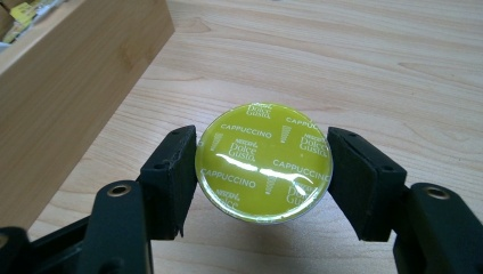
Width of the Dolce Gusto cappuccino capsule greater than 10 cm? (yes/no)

No

